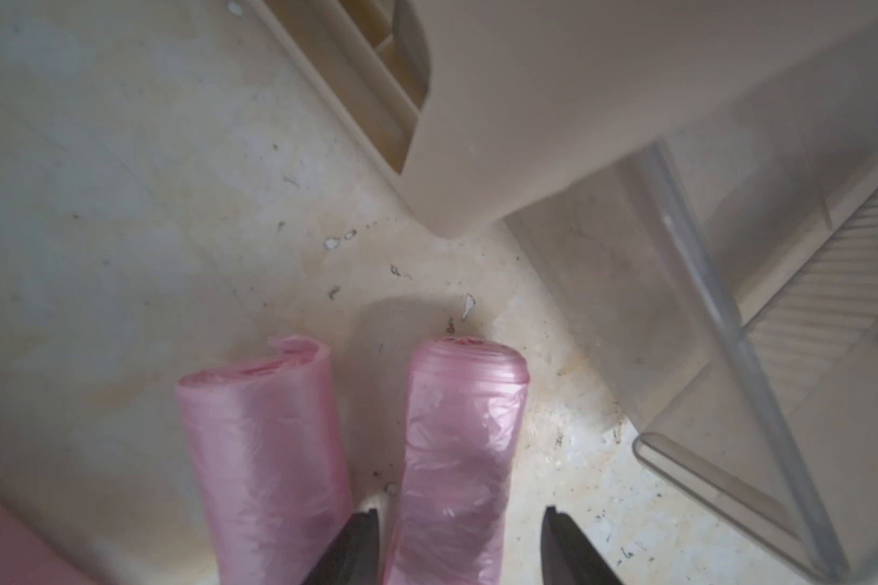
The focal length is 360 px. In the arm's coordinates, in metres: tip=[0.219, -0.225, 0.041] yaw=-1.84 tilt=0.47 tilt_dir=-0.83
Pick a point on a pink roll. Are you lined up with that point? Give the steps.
Pink roll: pixel (467, 375)
Where the gripper would land: (447, 518)
Offset right in the image ≈ 0.005 m
Offset up in the image ≈ 0.037 m
Image right, in the arm's axes = (cos(yaw), sin(yaw)) = (cos(-1.84), sin(-1.84)) = (-0.266, -0.964)
Image up, in the arm's axes = (-sin(yaw), cos(yaw)) = (0.964, -0.266)
Move = offset right × image right + offset up × image up = 0.005 × (-0.266, -0.964) + 0.037 × (0.964, -0.266) = (0.034, -0.015) m
Target = tip + move = (0.219, -0.225) + (0.034, -0.015) = (0.253, -0.240) m
Length of the move = √(0.034² + (-0.015)²) = 0.037 m
Lined up (within 0.02 m)? 0.037 ≥ 0.02, so no
